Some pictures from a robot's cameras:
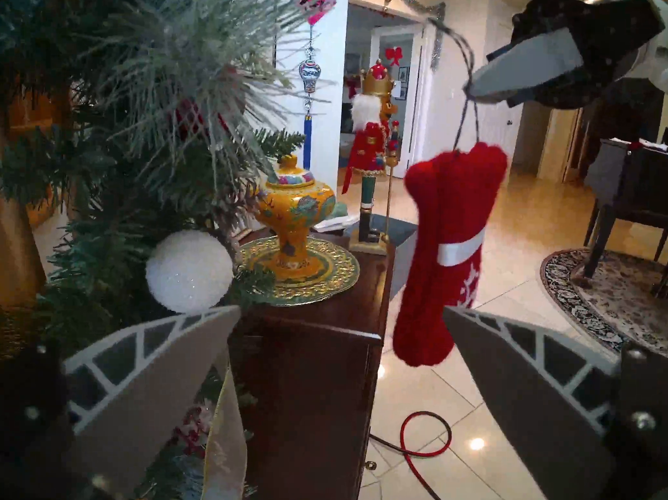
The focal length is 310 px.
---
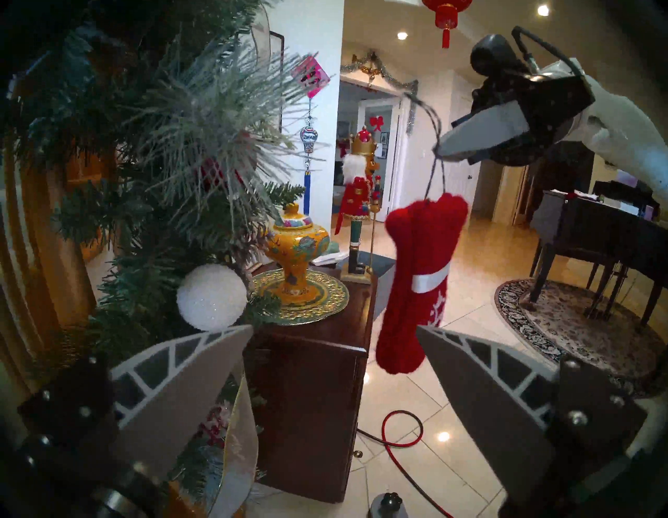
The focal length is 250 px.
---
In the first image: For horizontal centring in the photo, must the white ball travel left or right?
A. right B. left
A
